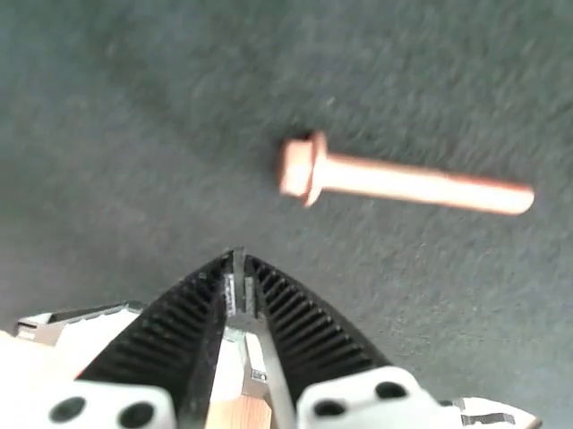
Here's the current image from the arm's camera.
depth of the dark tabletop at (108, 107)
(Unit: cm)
around 12.3 cm
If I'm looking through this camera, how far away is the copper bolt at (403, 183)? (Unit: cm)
around 11.6 cm
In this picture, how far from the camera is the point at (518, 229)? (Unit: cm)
around 13.0 cm
